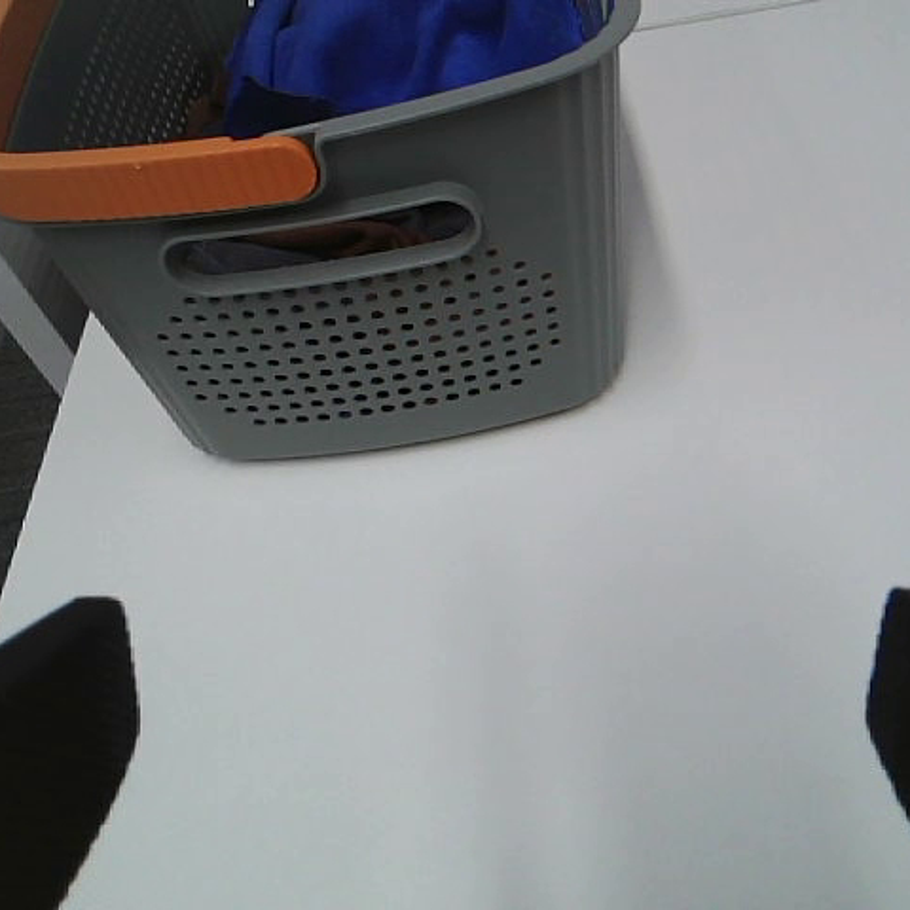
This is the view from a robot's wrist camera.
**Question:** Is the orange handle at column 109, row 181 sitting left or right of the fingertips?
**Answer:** left

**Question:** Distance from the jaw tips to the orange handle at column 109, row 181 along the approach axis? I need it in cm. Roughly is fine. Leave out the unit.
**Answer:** 23

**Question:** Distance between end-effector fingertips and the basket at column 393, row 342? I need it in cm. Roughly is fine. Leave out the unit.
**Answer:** 29

